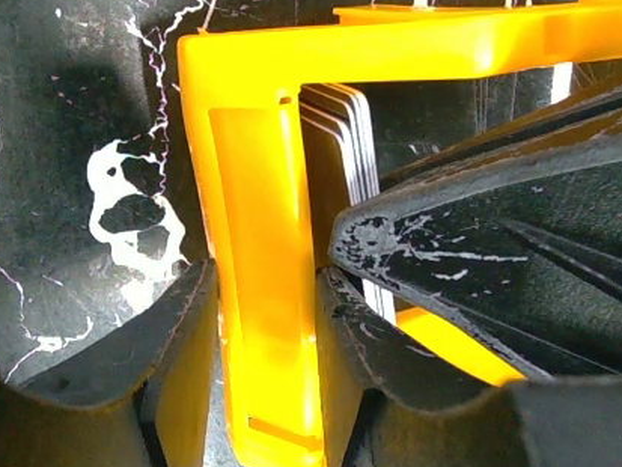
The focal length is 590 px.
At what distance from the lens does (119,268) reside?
0.16 meters

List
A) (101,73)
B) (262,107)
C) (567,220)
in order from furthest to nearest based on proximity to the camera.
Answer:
(101,73) > (262,107) > (567,220)

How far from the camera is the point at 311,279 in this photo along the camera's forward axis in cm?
13.7

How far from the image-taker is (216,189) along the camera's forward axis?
0.437 feet

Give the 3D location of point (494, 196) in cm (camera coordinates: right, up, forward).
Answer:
(3.1, 0.6, 10.1)

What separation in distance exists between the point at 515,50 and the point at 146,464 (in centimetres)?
8.5

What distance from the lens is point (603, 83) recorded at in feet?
0.36

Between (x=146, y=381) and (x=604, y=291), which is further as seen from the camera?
(x=604, y=291)

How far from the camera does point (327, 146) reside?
12.7 cm

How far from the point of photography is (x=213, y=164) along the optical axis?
5.15 inches

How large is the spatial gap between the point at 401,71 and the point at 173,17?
7.2 cm

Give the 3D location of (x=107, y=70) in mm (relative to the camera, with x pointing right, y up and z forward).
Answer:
(-52, 41, 144)

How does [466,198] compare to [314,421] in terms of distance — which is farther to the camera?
[314,421]

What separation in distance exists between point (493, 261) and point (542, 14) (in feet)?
0.14

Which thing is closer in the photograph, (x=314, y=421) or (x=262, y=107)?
(x=262, y=107)

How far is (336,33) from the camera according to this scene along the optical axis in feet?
0.35

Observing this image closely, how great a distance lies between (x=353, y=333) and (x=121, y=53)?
0.311 feet

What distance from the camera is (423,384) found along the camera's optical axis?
0.249ft

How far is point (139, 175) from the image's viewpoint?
15.7 cm

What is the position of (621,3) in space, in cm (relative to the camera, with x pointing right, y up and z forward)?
(5.6, 4.2, 10.7)

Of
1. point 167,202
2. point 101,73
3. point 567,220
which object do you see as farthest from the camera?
point 167,202

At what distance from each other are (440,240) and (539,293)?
0.02 meters

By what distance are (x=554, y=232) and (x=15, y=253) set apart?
0.13 m
